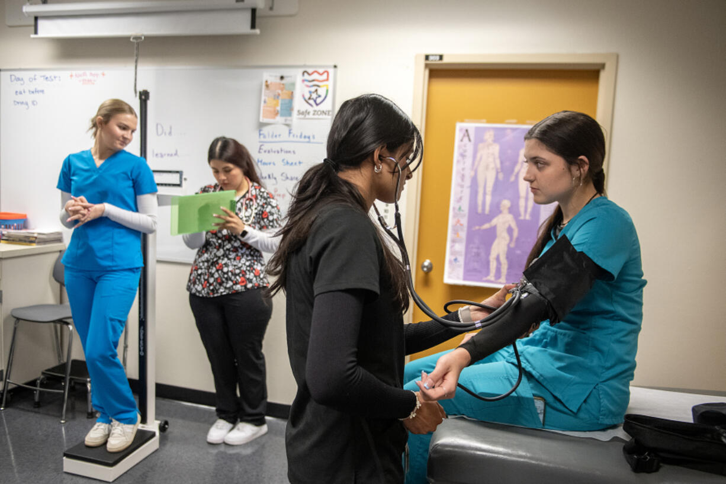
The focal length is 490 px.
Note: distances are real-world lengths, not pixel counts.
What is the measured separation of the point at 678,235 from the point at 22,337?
3478 mm

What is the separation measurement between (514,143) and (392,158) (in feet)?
5.34

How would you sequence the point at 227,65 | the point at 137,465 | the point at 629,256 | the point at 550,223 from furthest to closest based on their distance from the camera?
the point at 227,65 > the point at 137,465 > the point at 550,223 > the point at 629,256

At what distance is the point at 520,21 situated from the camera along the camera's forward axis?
2.30 meters

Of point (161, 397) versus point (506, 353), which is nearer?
point (506, 353)

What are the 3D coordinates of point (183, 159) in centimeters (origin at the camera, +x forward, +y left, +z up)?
(278, 102, 47)

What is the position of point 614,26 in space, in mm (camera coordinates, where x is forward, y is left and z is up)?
(2217, -1141, 978)

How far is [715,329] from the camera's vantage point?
226 cm

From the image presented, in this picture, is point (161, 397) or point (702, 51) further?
point (161, 397)

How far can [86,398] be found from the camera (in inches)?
111

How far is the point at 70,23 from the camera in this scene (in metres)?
2.81

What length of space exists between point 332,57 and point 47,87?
6.02 ft

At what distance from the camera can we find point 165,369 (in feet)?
9.52

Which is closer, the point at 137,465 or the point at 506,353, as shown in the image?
the point at 506,353

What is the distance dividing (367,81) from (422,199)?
67 cm

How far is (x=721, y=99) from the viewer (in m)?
2.16

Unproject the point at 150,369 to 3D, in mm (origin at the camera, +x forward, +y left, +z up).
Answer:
(2309, 1003, -605)

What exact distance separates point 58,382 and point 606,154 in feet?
11.0

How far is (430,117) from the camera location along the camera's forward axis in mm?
2504

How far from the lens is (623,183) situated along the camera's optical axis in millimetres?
2279

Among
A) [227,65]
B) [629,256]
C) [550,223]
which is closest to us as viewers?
[629,256]

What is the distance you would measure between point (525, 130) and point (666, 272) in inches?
36.7

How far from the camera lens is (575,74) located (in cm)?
233
